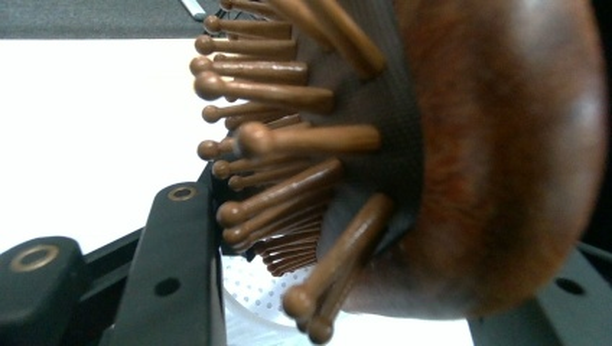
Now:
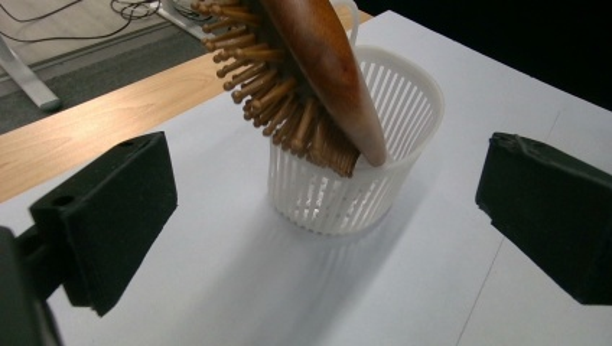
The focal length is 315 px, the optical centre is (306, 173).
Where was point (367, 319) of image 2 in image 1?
out of view
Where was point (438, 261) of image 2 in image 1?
out of view
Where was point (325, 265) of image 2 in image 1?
out of view
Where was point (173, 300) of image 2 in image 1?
out of view
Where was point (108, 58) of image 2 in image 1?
out of view
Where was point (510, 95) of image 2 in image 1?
hidden
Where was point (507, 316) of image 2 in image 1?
out of view
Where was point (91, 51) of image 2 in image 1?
out of view
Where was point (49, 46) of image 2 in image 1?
out of view
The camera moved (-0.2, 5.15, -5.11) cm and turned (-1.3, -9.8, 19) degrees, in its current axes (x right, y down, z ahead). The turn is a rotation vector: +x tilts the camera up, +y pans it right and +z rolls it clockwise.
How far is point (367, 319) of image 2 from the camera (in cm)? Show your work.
Same point in image 1: out of view, so can't triangulate
Estimated depth ≈ 21.0 cm
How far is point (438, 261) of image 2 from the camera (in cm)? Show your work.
Same point in image 1: out of view, so can't triangulate
Estimated depth ≈ 24.6 cm
